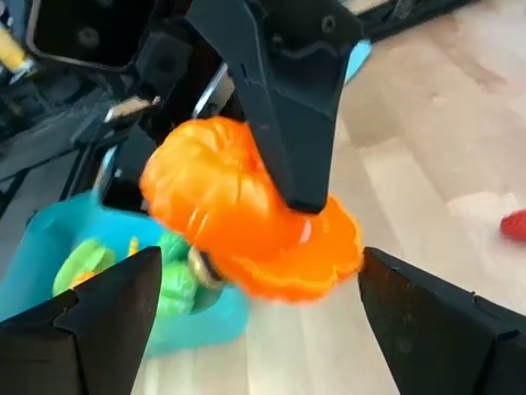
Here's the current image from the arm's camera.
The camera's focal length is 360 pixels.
**Question:** To get the tool pointing straight at the orange toy pumpkin seen at 285,252, which way do I go and by how much? Use inches.
**Answer:** 0.2 inches to the right / 0.3 inches up

**Question:** how far away is the orange toy pumpkin seen at 285,252 from the camera in this shot
Use inches.
**Answer:** about 3.8 inches

